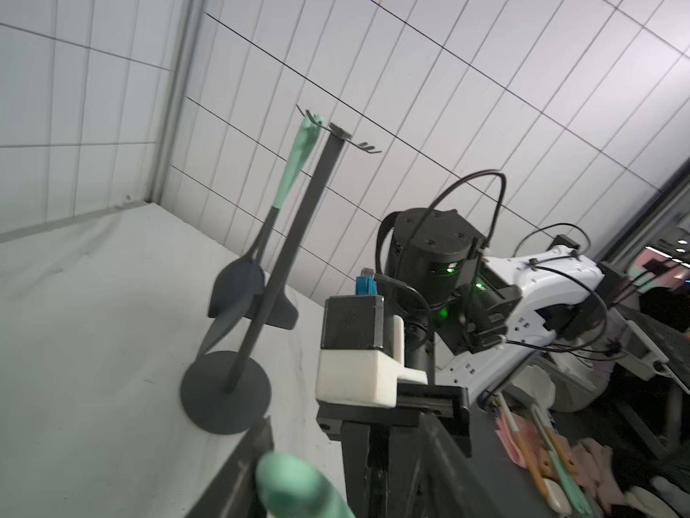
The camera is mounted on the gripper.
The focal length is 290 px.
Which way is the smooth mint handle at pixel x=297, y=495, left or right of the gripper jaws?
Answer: That's left.
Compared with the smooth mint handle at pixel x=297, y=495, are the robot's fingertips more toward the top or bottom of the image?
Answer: The robot's fingertips are closer to the top edge than the smooth mint handle at pixel x=297, y=495.
